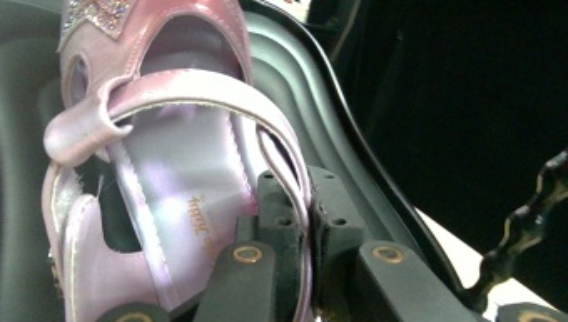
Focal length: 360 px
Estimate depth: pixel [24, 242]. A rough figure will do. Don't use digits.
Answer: Fourteen centimetres.
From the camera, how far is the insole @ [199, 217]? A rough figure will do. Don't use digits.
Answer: Twelve centimetres.
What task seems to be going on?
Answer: The gripper seems to be grasping a child's shoe by its strap.
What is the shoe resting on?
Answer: A dark, ridged plastic surface
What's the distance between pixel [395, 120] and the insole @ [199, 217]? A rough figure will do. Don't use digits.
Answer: One hundred forty centimetres.
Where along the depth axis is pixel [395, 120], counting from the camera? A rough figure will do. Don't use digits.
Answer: One hundred forty-three centimetres.
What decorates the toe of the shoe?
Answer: A glittery, star-like patch
